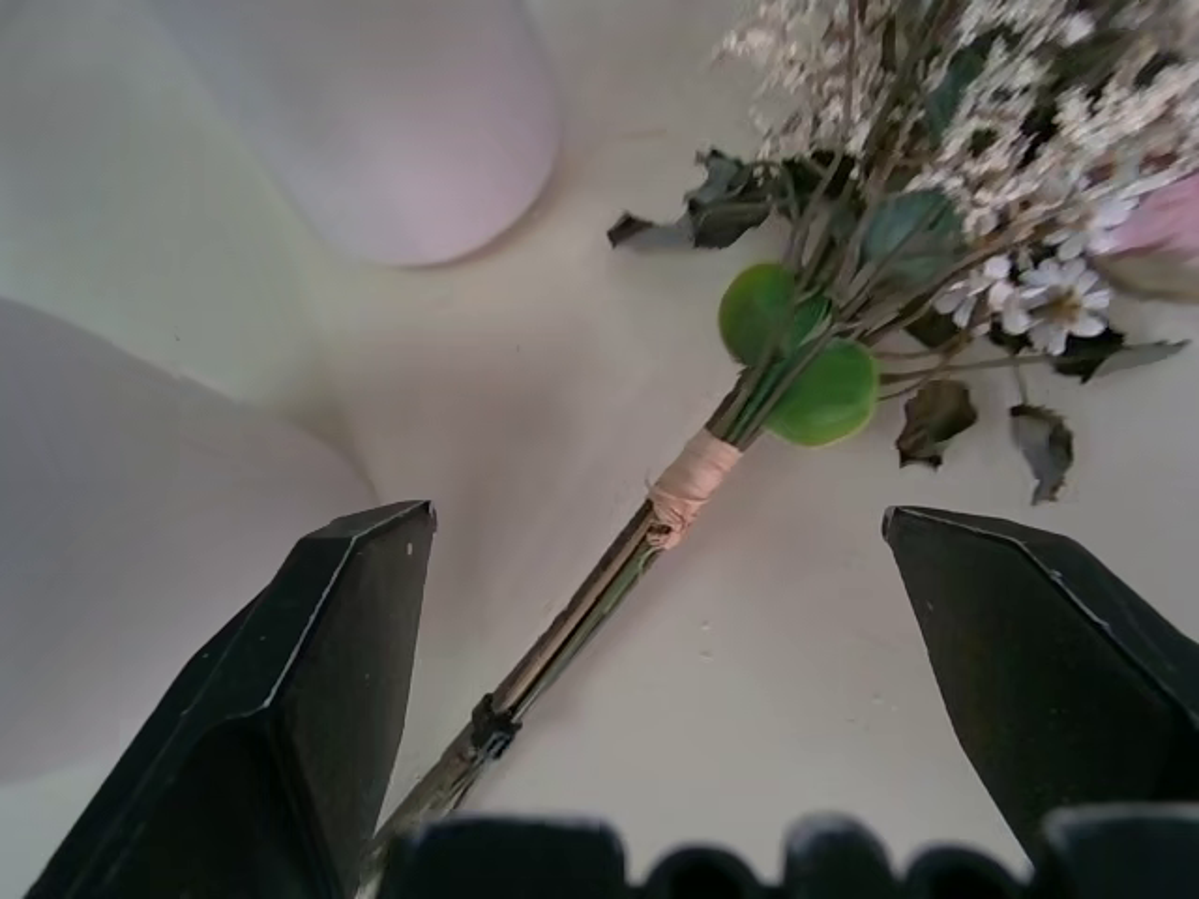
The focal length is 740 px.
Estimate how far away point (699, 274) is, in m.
0.204
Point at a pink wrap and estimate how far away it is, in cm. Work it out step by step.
Position in the image: (690, 480)
Edge pixels: (663, 474), (702, 503)
Span in pixels = √((702 - 663)² + (503 - 474)²) = 49 px
True span ≈ 1.1 cm
Distance = focal length × true span / span in pixels = 740 × 1.1 / 49 = 16.6 cm
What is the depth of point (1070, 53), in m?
0.151
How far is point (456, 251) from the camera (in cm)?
21.0
